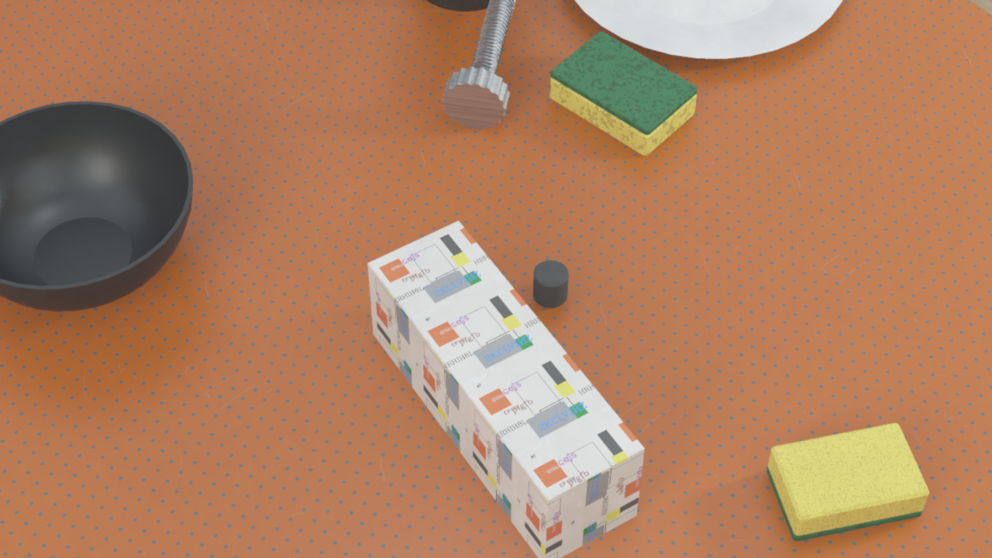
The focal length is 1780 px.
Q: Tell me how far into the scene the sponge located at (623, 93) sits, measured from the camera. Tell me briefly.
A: It's 1.32 m away.
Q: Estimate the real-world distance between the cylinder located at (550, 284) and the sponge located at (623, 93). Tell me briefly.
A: Somewhere around 0.19 m.
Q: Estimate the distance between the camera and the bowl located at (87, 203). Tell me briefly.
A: Roughly 1.28 m from the viewpoint.
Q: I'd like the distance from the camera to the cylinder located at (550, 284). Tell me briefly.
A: Somewhere near 1.21 m.
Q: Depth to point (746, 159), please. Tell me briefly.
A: I'd estimate 1.32 m.
